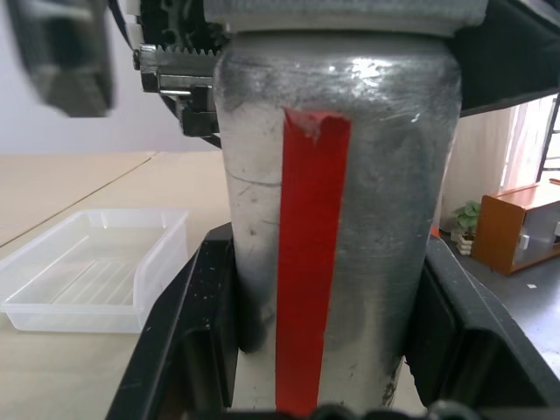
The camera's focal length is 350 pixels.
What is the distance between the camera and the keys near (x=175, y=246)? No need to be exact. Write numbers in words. not in the image
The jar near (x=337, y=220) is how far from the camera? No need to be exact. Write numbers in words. six centimetres
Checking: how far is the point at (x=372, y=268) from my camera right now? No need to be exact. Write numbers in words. six centimetres
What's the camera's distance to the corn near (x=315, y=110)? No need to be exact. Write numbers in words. not in frame
